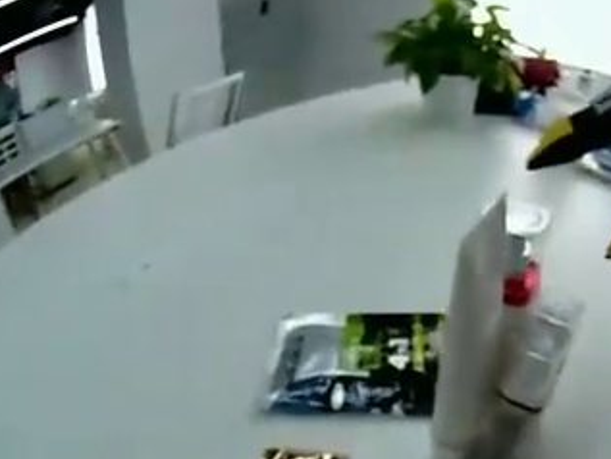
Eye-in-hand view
> What's the camera's distance to pixel (365, 458) in centimeters? Tell me briefly.
The distance from the camera to pixel (365, 458) is 24.9cm.
> What's the camera's distance to pixel (392, 74) in centimeters? Tell me briefly.
The distance from the camera to pixel (392, 74) is 255.9cm.
> What's the camera's distance to pixel (544, 280) in centimeters? Tell me briefly.
The distance from the camera to pixel (544, 280) is 38.8cm.
> What's the camera's distance to pixel (473, 270) in centimeters? Tell me briefly.
The distance from the camera to pixel (473, 270) is 14.7cm.
